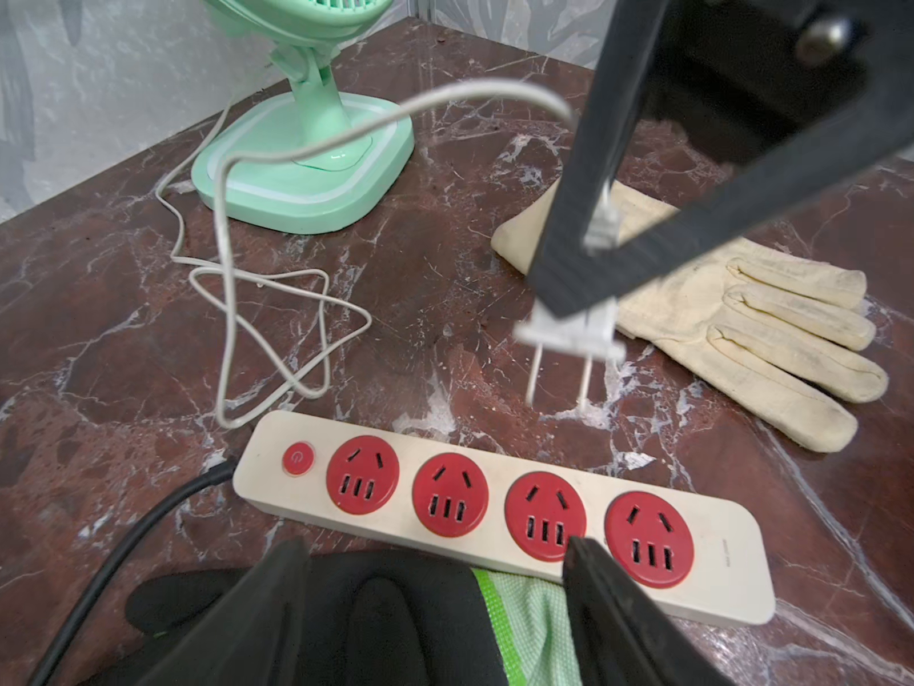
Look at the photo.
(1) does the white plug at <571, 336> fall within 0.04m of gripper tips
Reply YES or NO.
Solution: NO
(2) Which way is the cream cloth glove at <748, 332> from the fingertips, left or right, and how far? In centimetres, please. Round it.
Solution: right: 20cm
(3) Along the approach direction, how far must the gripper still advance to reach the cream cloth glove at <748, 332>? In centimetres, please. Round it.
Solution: 16cm
